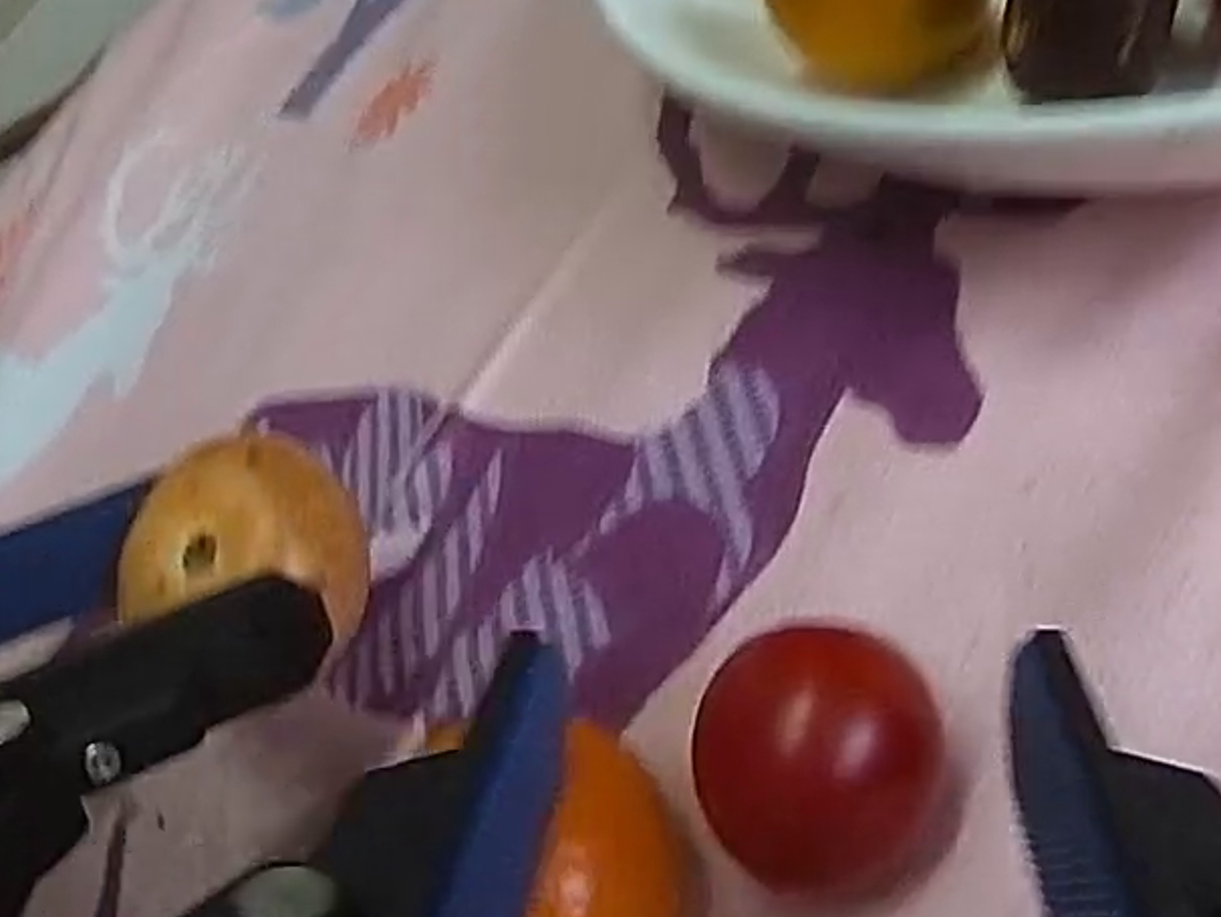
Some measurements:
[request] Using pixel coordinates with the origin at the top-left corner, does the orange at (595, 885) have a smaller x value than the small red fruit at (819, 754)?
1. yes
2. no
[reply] 1. yes
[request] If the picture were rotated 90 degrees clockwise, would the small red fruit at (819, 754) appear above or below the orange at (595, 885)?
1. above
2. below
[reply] 2. below
